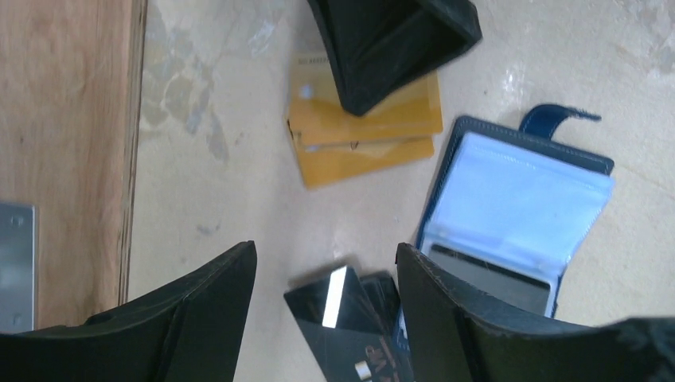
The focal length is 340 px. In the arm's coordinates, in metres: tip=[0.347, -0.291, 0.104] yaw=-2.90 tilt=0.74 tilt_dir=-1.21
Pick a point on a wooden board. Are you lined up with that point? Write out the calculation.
Wooden board: pixel (71, 40)
Where the gripper would land if it went straight down: (344, 214)
Error right in the image ≈ -0.175 m
Error up in the image ≈ 0.114 m
Image right, in the arm's axes = (cos(yaw), sin(yaw)) = (cos(-2.90), sin(-2.90)) = (-0.971, -0.239)
Image up, in the arm's axes = (-sin(yaw), cos(yaw)) = (0.239, -0.971)
Move = error right · image right + error up · image up = -0.175 · (-0.971, -0.239) + 0.114 · (0.239, -0.971) = (0.197, -0.069) m
Goal = tip + move = (0.347, -0.291) + (0.197, -0.069) = (0.544, -0.360) m
Distance to move = √(0.197² + (-0.069)²) = 0.209 m
Lined up (within 0.02 m)? 0.209 ≥ 0.02, so no
